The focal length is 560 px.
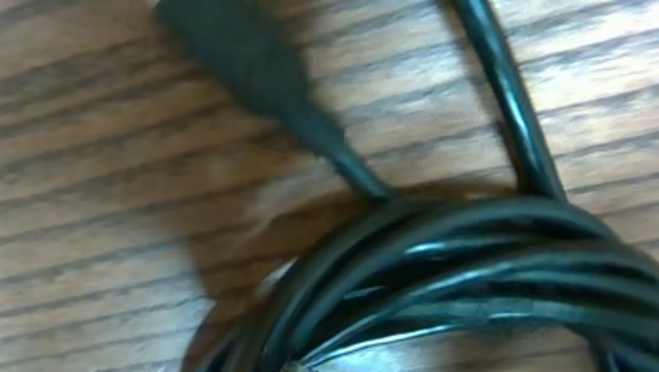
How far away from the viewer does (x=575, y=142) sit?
0.10 m

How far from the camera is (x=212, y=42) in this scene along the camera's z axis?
0.288 ft

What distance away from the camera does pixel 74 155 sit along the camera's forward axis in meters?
0.09

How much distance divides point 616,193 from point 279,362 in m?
0.07

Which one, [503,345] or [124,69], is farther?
[503,345]

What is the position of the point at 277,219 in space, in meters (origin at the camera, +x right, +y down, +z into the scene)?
(-0.010, 0.006, 0.101)

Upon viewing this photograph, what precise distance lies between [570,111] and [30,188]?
0.09 meters

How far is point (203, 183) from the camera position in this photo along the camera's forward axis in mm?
97

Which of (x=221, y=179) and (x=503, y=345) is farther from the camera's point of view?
(x=503, y=345)

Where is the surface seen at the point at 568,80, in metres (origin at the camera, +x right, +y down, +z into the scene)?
(0.039, -0.017, 0.097)

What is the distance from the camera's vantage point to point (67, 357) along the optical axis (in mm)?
108

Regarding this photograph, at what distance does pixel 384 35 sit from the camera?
0.299 ft

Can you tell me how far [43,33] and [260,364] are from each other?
0.212ft

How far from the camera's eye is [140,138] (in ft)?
0.30

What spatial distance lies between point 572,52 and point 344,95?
0.04 meters

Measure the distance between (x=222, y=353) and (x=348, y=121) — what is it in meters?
0.05

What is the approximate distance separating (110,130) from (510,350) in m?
0.09

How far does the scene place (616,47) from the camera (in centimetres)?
9.6

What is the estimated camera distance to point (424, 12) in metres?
0.09

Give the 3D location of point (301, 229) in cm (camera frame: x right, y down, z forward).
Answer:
(-0.5, 0.8, 10.3)
